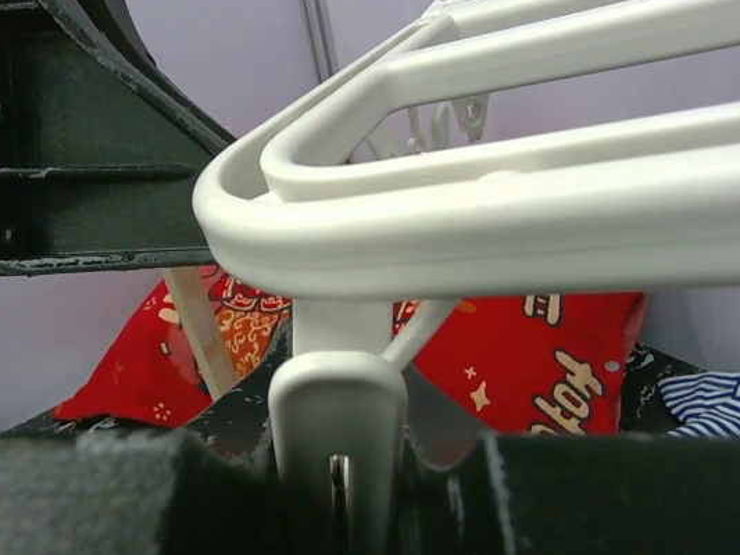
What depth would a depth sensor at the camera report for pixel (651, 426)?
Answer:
57 cm
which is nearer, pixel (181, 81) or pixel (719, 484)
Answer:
Pixel (719, 484)
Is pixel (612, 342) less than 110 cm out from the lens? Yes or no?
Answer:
Yes
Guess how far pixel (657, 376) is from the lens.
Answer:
63 cm
